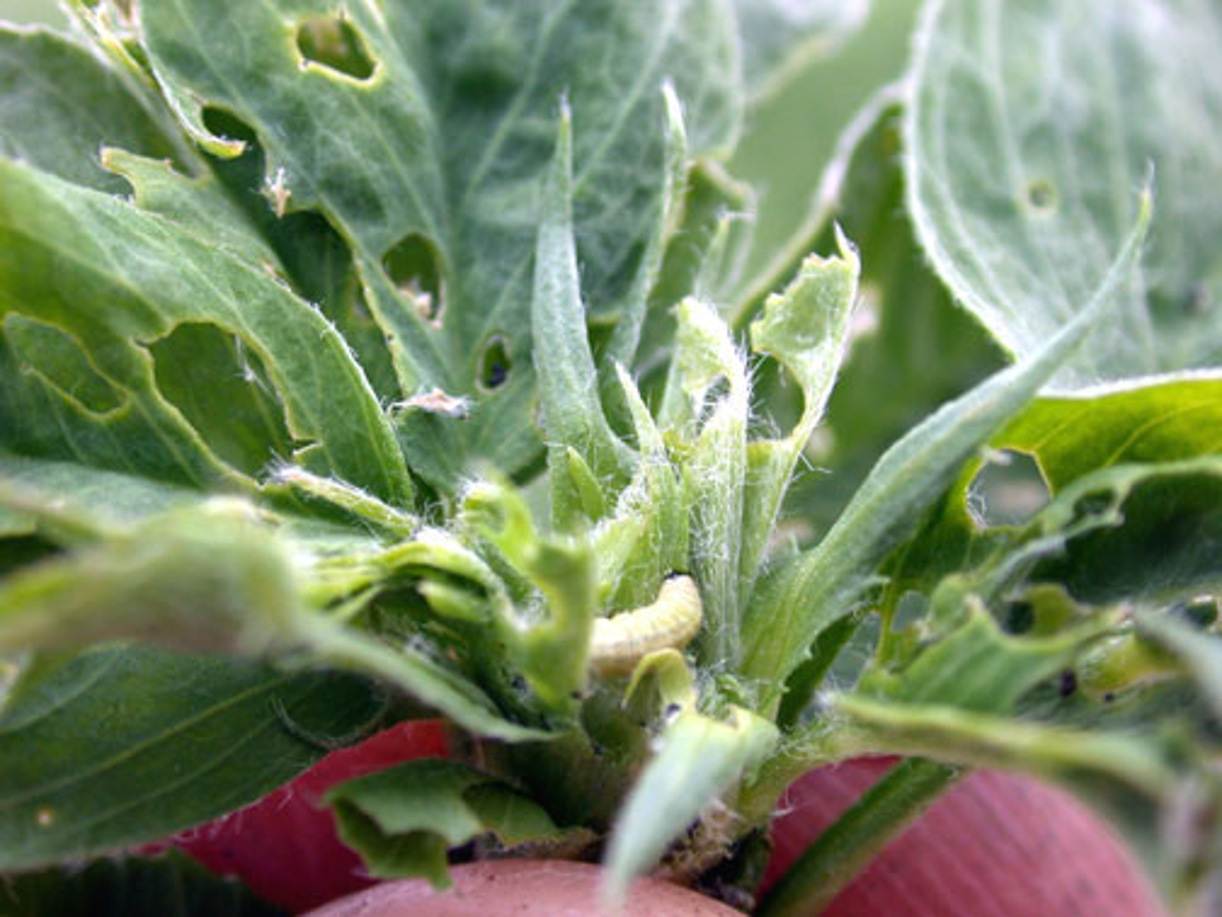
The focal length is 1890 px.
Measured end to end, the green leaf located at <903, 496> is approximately 2.6 cm.
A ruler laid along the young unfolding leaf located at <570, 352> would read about 1.9 cm.
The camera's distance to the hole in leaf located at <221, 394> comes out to 9.0 cm.
